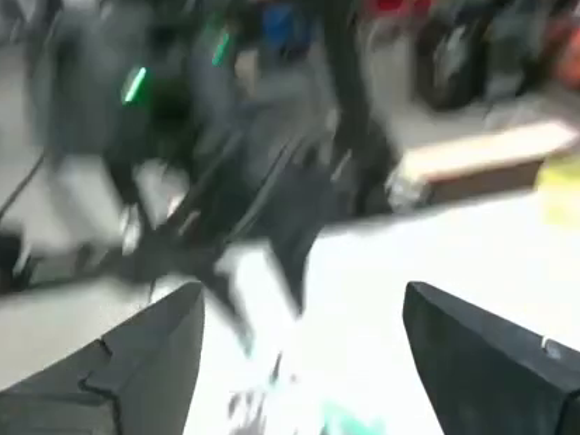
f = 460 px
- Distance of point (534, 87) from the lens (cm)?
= 301.1
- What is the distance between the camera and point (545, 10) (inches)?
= 109.0
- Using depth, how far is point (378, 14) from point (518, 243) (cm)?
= 379.4
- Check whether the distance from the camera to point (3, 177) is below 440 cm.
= yes
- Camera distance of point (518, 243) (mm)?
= 626
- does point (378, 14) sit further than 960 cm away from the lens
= no
